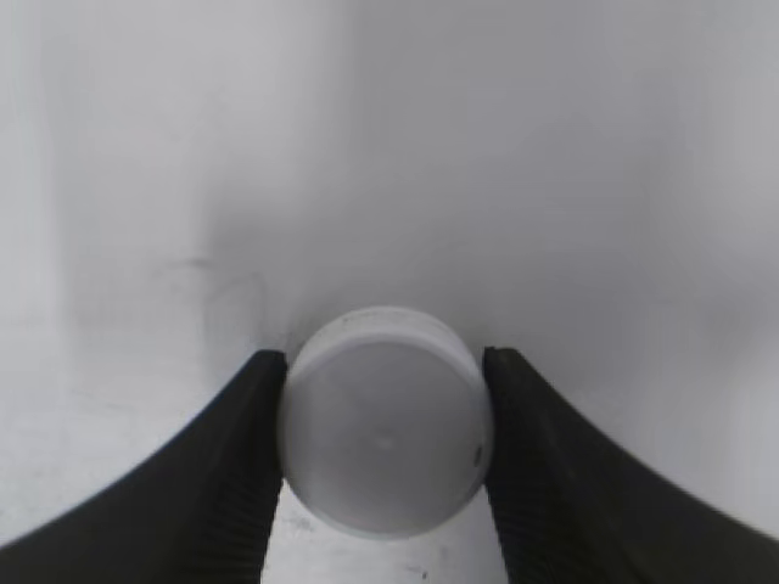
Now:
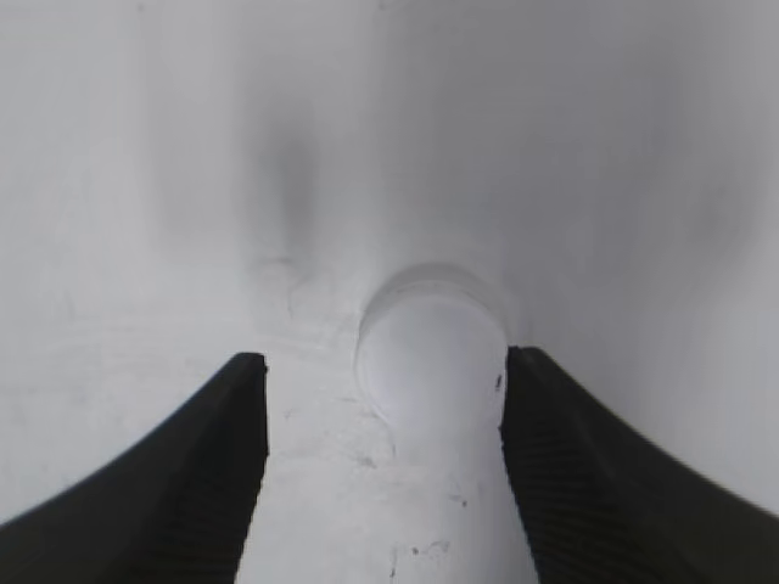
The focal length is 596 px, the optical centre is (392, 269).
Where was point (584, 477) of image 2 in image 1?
on the gripper
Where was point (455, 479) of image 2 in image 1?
[413, 546]
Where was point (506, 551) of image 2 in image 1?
out of view
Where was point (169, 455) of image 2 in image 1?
on the gripper
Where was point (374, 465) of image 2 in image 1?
[314, 529]
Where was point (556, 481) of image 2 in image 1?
on the gripper
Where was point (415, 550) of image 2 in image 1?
out of view
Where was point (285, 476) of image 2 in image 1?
hidden
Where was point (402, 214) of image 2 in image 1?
[353, 225]
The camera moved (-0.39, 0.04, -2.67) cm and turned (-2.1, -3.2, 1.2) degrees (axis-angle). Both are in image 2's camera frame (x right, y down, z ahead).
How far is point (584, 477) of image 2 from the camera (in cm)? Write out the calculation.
In image 1: it moves with the camera, so can't triangulate
Depth by eye ≈ 8.0 cm
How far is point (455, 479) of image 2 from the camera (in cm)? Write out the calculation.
In image 1: (413, 546)
Lens distortion: small
With the camera's turn undone = (413, 546) rotated by (2.1, 3.2, -1.2) degrees = (451, 520)
Disparity in y = 520 - 479 = 41 px
Pixels from centre = 520 - 269 = 251 px
Depth = (focal length × move down - pixels from centre × move ahead) / disparity = (596 × 0.04 - 251 × (-2.67)) / 41 = (23.84 - (-670.17)) / 41 = 694.01 / 41 = 16.9 cm
